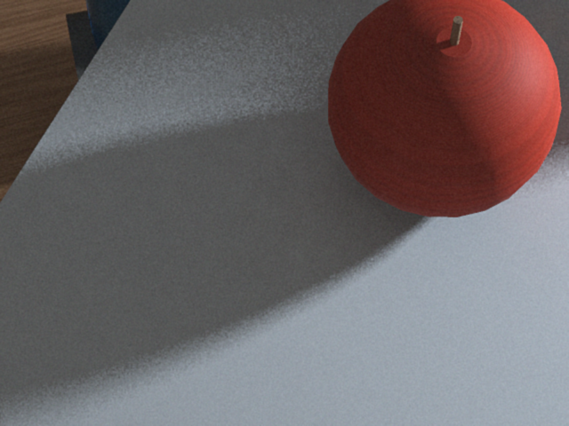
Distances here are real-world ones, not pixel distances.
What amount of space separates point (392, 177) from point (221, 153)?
6.8cm

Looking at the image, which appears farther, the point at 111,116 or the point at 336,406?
the point at 111,116

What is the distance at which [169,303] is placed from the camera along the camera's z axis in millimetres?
418

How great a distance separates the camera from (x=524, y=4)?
0.468 meters

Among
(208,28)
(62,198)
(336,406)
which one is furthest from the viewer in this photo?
(208,28)

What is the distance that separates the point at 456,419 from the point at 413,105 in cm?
8.9

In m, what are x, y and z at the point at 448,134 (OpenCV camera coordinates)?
(0.044, -0.021, 0.383)

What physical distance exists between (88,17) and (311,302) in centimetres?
69.1

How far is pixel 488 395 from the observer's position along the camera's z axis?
0.405 m

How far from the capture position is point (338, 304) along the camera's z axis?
1.372 feet

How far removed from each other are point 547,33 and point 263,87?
0.306 feet

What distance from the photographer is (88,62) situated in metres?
1.047

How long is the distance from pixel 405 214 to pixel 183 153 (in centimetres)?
7.1

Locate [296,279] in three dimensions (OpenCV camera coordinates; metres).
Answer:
(0.004, 0.019, 0.422)

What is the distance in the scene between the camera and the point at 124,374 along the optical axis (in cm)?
40.8

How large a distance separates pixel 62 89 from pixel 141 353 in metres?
0.826

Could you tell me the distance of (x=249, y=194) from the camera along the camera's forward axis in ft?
1.427

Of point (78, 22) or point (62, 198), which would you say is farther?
point (78, 22)

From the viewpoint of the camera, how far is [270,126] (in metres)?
0.446

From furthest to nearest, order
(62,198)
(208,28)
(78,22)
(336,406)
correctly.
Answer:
(78,22), (208,28), (62,198), (336,406)

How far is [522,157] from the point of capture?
39.3 centimetres

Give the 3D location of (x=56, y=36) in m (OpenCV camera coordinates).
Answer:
(-0.195, -0.151, 1.236)
